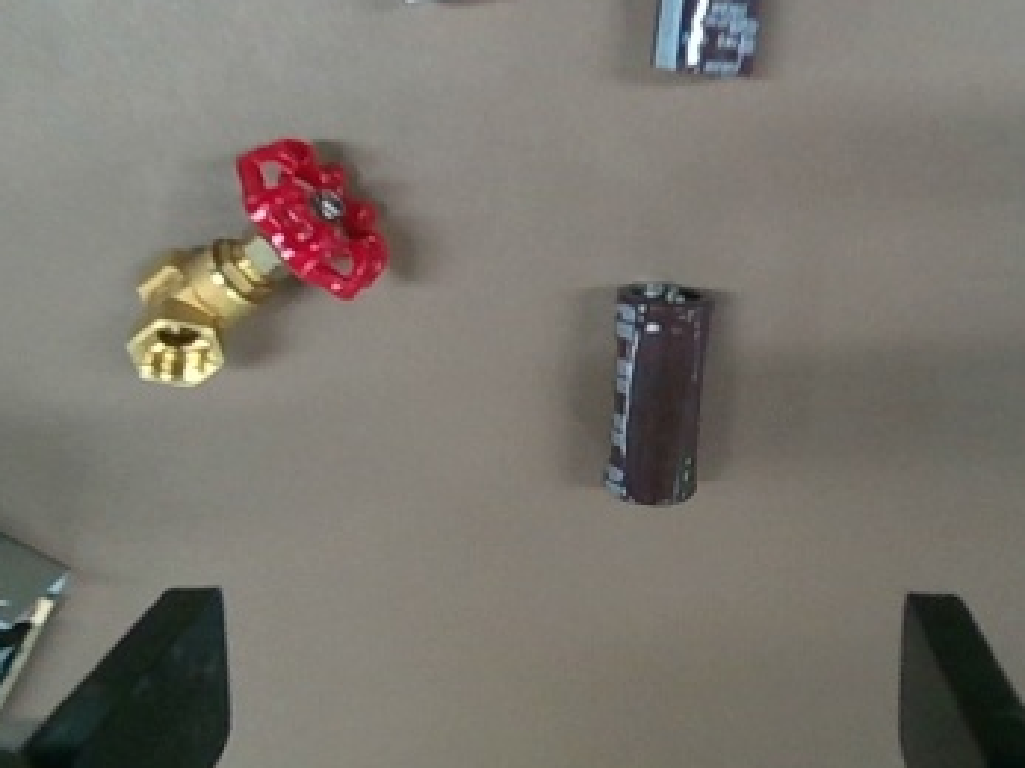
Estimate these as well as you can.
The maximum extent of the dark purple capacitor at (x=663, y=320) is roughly 2.5 in.
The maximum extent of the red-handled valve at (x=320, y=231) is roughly 1.9 in.
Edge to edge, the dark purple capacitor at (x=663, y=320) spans 1.0 in.
